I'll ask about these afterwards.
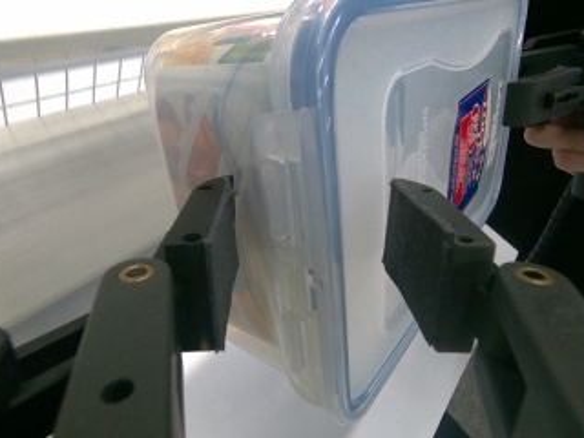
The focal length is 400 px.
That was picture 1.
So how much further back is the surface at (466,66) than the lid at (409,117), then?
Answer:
1.5 inches
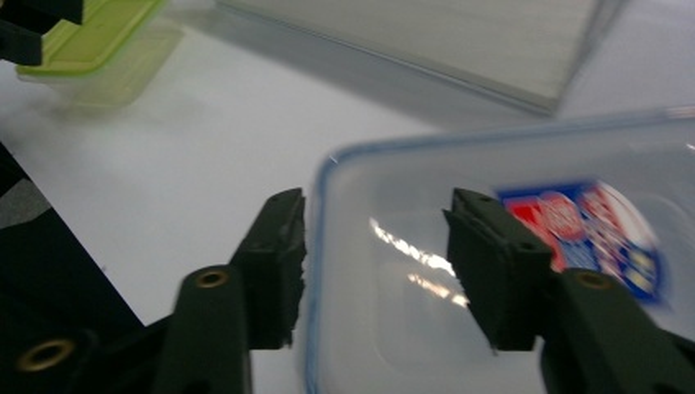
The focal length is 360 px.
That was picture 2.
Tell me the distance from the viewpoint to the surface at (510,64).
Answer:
10.3 inches
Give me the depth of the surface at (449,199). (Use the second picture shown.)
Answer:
9.1 inches
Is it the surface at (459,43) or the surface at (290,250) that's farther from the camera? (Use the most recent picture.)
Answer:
the surface at (459,43)
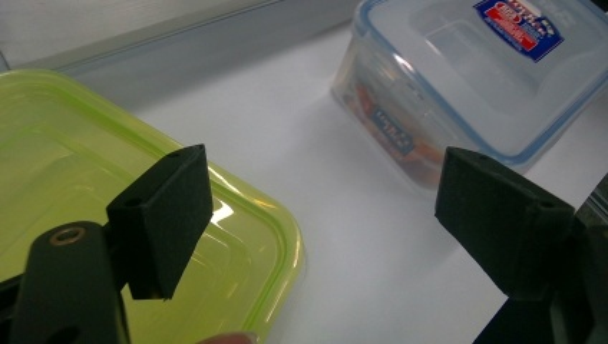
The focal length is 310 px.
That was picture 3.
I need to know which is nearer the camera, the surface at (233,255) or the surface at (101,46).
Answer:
the surface at (233,255)
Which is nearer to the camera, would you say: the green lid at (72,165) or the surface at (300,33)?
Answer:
the green lid at (72,165)
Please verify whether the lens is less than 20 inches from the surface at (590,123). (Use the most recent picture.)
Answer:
yes
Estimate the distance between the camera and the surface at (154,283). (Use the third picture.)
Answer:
2.9 inches
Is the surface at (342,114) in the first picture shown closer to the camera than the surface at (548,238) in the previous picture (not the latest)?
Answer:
yes
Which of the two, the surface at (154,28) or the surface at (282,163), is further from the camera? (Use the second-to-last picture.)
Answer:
the surface at (154,28)
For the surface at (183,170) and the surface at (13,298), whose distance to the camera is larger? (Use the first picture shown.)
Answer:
the surface at (13,298)
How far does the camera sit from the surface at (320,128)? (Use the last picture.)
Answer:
8.4 inches
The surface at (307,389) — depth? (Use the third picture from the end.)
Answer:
5.7 inches
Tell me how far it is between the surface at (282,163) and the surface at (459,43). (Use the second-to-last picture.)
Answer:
6.7 inches
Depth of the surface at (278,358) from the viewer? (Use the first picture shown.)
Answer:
6.3 inches
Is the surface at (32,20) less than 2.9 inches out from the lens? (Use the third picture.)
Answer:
no
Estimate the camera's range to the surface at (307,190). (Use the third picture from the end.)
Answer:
4.1 inches
